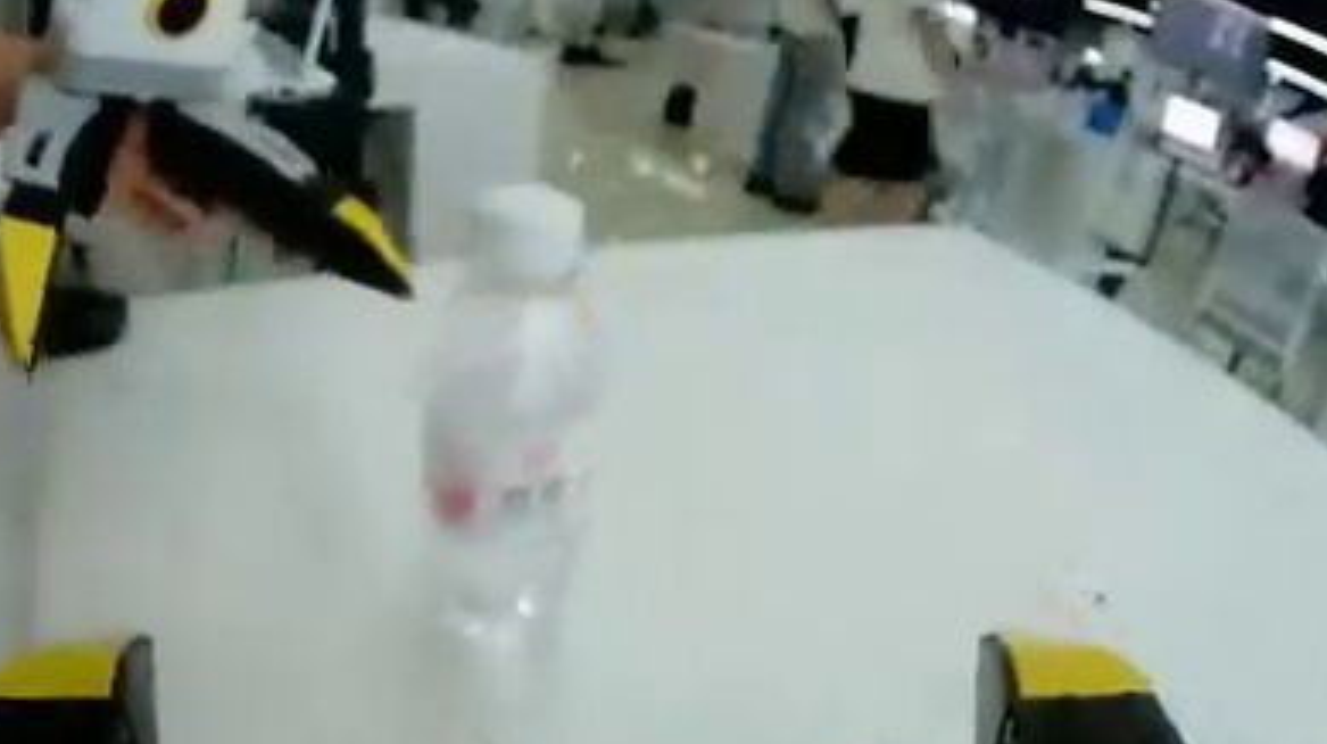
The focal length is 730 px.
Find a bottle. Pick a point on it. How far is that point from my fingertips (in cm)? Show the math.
Where the fingertips would meet: at (621, 626), depth ≈ 12.8 cm
Bottle: at (513, 394), depth ≈ 21.7 cm
Forward = object depth − fingertip depth = 21.7 − 12.8 = 8.9 cm
Right of the fingertips ≈ -2.6 cm
Down from the fingertips ≈ -3.6 cm
Distance = √(forward² + right² + down²) = √(8.9² + (-2.6)² + (-3.6)²) = 9.9 cm
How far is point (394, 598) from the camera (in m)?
0.29
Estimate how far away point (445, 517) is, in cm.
24.2
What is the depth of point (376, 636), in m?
0.27
